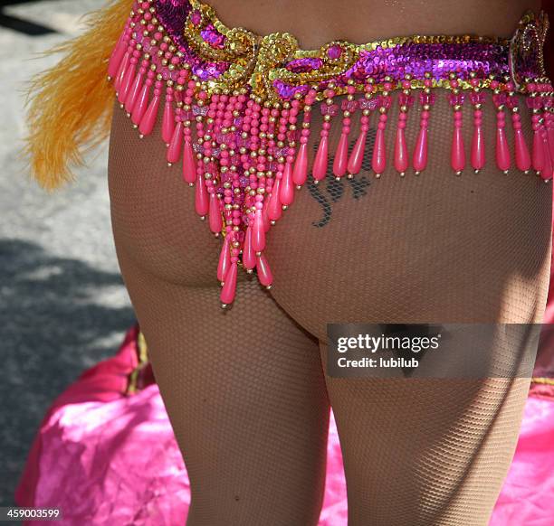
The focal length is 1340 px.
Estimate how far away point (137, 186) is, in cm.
119.8
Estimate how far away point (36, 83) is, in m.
1.44
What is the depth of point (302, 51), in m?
1.12
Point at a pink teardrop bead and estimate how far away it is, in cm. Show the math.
Location: (379, 153)
Opposite edges: (378, 174), (380, 128)
Size in pixels = √((380 - 378)² + (174 - 128)²) = 46 px
True size ≈ 3.8 cm
Depth = focal length × true size / size in pixels = 1340 × 3.8 / 46 = 110.7 cm
